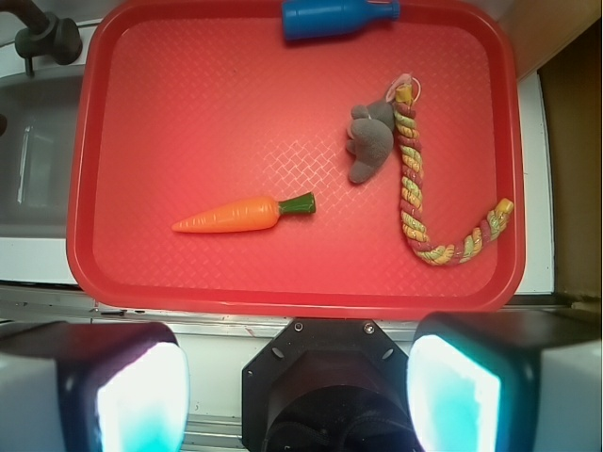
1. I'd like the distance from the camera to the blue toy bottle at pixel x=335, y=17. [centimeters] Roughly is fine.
About 27 cm
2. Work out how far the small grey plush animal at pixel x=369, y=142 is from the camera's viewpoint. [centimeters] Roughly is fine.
About 24 cm
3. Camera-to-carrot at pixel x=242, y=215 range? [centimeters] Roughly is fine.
About 27 cm
